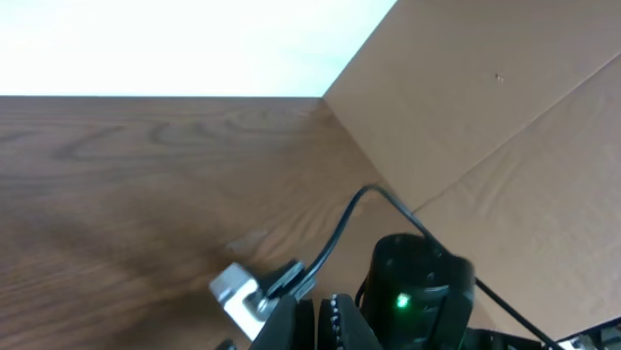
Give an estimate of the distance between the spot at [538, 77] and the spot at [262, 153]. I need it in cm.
57.0 cm

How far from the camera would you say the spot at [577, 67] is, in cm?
68.4 cm

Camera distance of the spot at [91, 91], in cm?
56.3 cm

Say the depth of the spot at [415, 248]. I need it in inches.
9.7 in

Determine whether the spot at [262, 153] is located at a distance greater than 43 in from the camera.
No

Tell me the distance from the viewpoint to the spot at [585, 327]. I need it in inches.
29.3 in

